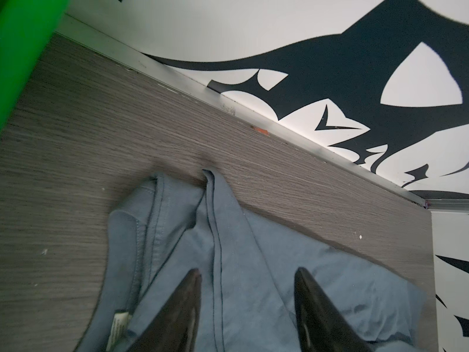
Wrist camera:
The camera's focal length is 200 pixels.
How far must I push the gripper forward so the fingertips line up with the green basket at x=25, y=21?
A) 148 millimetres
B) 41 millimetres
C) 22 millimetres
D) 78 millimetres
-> B)
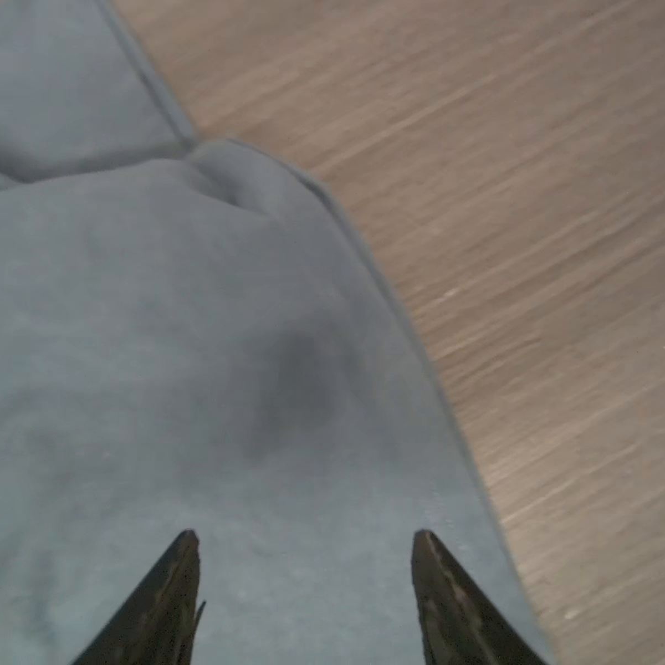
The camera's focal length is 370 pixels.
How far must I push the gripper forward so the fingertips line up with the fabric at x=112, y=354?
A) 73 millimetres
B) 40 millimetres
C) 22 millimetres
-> A)
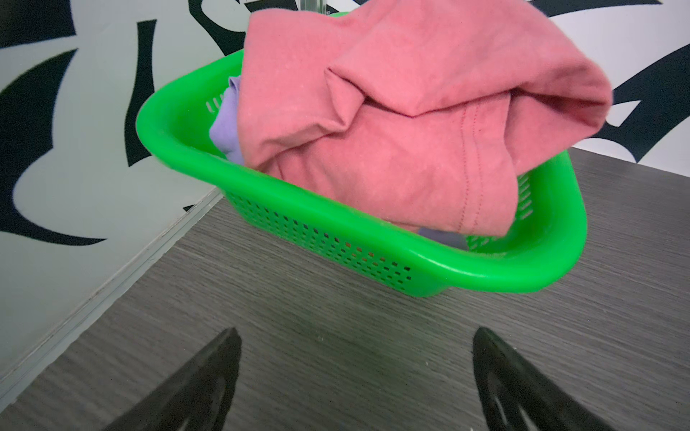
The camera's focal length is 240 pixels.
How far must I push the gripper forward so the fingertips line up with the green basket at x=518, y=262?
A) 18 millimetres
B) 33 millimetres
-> A)
